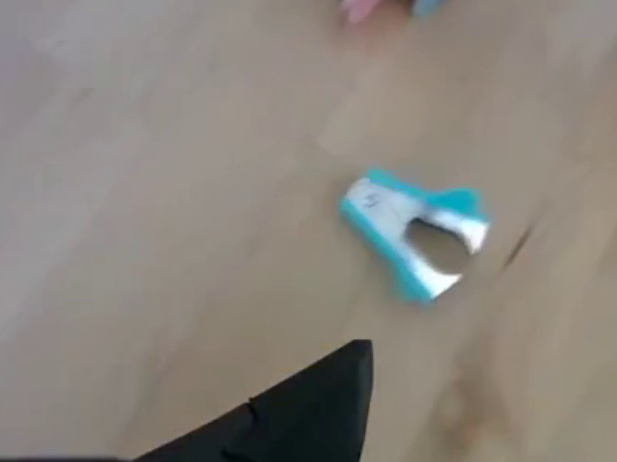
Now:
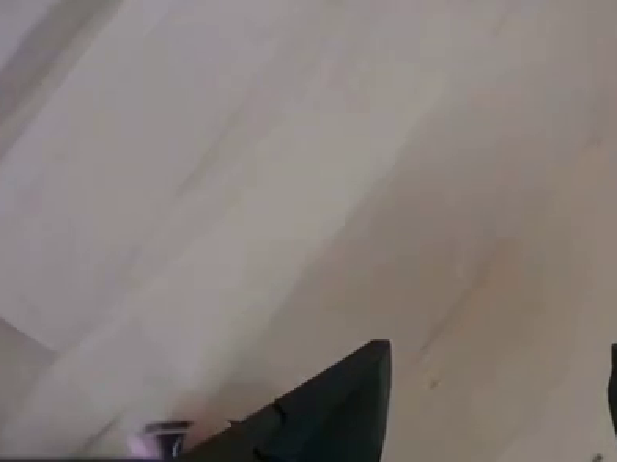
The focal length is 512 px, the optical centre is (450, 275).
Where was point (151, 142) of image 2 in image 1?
out of view
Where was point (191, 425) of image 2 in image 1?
out of view
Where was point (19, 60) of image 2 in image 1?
out of view
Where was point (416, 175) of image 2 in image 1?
[64, 302]
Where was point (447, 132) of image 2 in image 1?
[95, 258]
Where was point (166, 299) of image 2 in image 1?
out of view
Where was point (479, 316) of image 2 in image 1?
[153, 431]
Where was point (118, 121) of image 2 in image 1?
out of view
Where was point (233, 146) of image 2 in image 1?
out of view
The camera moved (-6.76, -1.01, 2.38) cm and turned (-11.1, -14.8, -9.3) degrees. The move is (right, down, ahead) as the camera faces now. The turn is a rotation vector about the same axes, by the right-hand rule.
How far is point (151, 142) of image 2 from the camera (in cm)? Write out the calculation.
Match in image 1: out of view, so can't triangulate
Depth ~ 15.8 cm
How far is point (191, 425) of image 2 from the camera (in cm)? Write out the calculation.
Match in image 1: out of view, so can't triangulate
Depth ~ 16.9 cm
